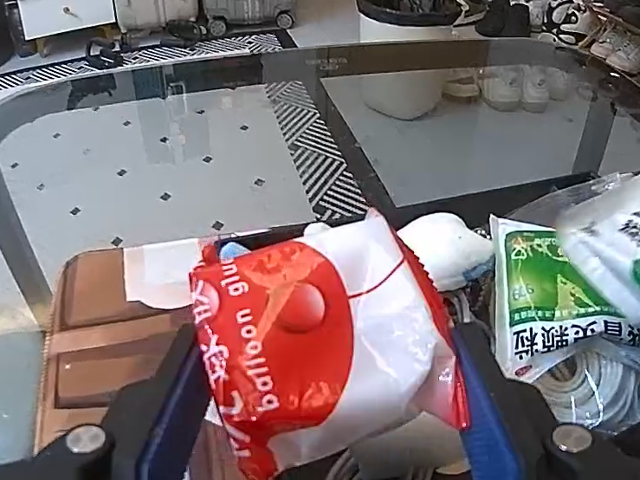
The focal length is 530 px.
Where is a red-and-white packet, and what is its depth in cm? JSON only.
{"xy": [326, 347], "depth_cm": 10.2}
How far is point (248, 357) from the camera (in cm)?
9.9
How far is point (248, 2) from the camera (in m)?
1.745
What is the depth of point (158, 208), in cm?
33.0
